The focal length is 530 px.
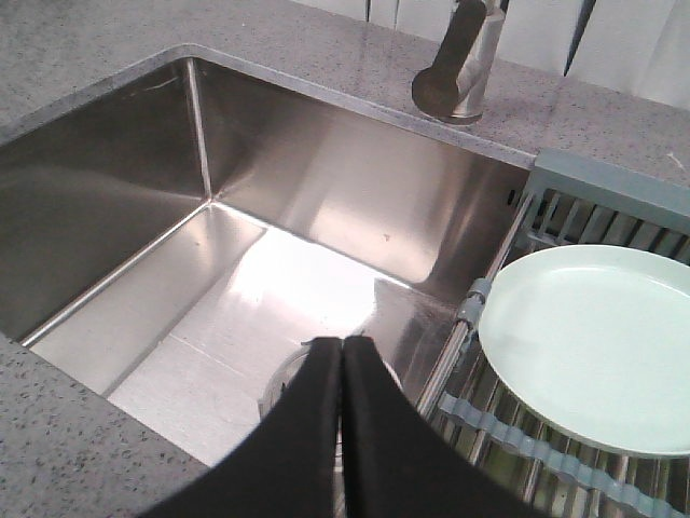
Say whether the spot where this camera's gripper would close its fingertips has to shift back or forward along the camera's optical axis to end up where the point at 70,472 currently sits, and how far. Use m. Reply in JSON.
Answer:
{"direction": "forward", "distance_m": 0.109}

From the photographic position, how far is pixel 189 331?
54.7cm

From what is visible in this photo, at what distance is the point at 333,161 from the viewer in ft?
1.830

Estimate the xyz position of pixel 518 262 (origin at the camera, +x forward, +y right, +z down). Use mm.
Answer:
(418, 134, 17)

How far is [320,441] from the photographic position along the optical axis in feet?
0.247

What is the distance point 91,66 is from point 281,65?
18.2 cm

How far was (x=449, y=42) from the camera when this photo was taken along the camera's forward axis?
0.408 metres

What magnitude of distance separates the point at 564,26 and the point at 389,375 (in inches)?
21.70

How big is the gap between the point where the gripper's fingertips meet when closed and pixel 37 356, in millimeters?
218

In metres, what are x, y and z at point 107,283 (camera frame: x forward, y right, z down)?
(0.581, -0.259, 0.046)

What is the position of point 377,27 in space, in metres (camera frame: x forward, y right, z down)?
(0.635, 0.038, -0.253)

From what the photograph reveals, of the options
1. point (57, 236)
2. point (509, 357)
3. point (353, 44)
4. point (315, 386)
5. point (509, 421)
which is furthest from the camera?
point (353, 44)

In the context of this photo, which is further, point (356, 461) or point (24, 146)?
point (24, 146)

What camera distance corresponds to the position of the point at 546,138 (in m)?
0.474

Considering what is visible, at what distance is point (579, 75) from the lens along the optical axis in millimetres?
563

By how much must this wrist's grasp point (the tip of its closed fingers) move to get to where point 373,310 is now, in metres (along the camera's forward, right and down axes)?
(0.461, 0.030, 0.046)

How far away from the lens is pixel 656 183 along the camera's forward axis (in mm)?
425

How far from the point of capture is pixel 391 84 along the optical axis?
0.532m

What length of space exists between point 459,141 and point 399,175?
74 mm

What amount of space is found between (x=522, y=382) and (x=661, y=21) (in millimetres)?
375

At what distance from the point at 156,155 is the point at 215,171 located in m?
0.085

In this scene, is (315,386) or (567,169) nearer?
(315,386)

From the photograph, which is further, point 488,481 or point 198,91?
point 198,91

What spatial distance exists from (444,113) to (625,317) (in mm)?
206

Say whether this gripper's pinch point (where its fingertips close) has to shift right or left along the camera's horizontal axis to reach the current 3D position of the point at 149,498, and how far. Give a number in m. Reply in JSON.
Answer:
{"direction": "left", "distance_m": 0.084}

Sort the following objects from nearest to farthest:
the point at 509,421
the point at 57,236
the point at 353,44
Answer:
the point at 509,421, the point at 57,236, the point at 353,44

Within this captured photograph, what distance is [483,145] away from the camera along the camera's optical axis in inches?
18.43
